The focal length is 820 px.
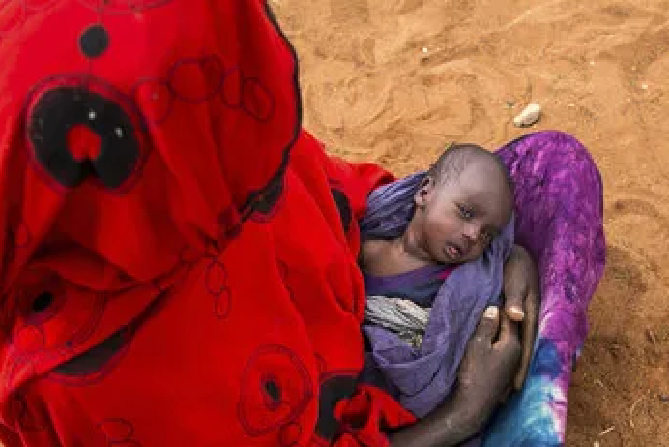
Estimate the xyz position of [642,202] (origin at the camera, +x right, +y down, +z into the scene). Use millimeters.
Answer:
(1207, -87, 3118)

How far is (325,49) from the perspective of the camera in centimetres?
401

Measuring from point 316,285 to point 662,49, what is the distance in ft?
7.55

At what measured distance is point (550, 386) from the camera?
2.05 m

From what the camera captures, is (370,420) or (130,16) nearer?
(130,16)

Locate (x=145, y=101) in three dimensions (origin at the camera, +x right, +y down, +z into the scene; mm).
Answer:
(-285, -185, 1320)

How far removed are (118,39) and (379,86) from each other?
2.56 meters

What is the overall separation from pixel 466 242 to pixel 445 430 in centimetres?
58

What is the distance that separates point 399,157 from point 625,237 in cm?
101

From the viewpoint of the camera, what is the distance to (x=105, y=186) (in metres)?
1.36

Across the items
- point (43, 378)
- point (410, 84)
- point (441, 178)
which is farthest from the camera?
point (410, 84)

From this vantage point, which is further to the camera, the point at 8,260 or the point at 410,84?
the point at 410,84

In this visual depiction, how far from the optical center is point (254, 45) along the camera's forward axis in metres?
1.45

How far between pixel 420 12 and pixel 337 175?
1.74m

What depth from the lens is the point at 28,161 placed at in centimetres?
135

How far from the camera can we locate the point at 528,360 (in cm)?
226

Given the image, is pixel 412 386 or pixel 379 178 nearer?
pixel 412 386

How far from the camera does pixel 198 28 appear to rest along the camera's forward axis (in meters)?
1.36

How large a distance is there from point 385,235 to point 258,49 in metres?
1.32

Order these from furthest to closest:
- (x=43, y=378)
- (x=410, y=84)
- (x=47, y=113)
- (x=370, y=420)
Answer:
(x=410, y=84) → (x=370, y=420) → (x=43, y=378) → (x=47, y=113)

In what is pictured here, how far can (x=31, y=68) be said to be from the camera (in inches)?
52.5

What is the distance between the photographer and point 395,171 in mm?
3466

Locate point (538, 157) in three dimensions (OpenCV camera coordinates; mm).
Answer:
(665, -215, 2638)
